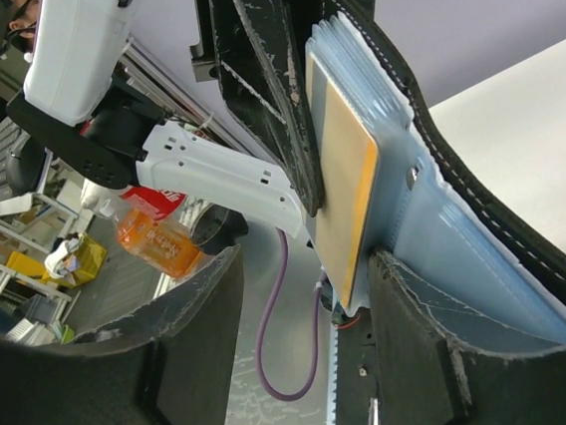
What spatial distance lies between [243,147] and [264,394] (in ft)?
1.45

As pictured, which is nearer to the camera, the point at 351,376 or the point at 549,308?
the point at 549,308

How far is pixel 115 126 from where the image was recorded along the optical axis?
440 mm

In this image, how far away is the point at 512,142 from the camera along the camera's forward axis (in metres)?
0.52

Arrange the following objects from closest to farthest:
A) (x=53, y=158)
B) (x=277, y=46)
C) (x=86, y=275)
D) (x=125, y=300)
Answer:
(x=277, y=46) → (x=53, y=158) → (x=125, y=300) → (x=86, y=275)

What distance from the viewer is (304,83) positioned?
154mm

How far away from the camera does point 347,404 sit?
473 millimetres

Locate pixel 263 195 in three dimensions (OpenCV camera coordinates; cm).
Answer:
(-1.9, -1.8, 44.9)

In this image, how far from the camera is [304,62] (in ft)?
0.51

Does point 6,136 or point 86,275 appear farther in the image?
point 86,275

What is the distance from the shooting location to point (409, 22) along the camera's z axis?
61.4 cm

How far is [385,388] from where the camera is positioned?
10.8cm

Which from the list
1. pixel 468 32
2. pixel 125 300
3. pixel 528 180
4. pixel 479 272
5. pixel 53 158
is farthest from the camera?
pixel 125 300

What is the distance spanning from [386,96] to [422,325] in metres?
0.07

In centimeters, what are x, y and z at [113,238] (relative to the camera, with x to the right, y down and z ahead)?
(-139.9, 21.7, 365.0)

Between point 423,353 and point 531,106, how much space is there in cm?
57.2

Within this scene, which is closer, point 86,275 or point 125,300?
point 125,300

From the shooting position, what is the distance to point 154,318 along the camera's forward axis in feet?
0.29

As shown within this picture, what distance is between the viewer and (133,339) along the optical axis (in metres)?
0.07

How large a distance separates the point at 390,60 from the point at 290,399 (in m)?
0.46

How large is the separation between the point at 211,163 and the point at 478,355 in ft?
1.37

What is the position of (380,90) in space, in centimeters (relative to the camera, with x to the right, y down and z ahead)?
(2.8, -3.5, 12.2)

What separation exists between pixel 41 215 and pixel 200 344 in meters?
4.81
